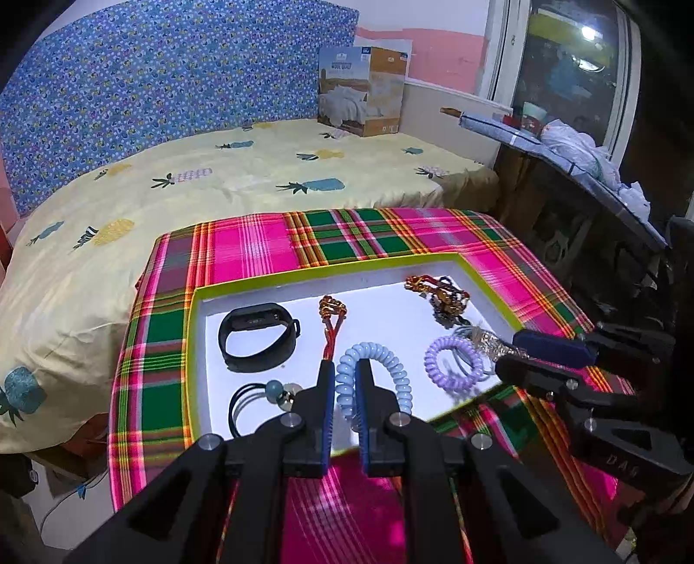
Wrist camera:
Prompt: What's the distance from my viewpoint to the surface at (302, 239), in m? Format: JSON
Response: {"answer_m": 0.321}

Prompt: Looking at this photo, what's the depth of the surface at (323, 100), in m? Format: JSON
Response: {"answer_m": 1.233}

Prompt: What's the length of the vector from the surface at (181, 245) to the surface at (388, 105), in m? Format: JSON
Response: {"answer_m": 1.381}

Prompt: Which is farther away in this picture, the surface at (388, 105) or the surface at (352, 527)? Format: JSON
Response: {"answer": "surface at (388, 105)"}

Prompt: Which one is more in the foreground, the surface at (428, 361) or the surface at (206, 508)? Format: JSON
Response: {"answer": "surface at (206, 508)"}

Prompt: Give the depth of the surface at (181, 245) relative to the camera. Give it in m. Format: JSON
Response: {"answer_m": 0.288}

